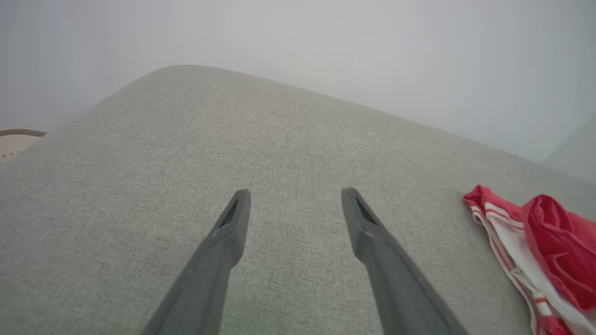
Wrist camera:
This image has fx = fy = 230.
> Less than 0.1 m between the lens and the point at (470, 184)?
No
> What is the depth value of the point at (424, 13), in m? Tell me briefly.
The point at (424, 13) has a depth from the camera of 0.453 m.
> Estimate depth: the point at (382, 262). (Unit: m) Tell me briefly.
Measured from the camera, the point at (382, 262) is 0.067 m away.
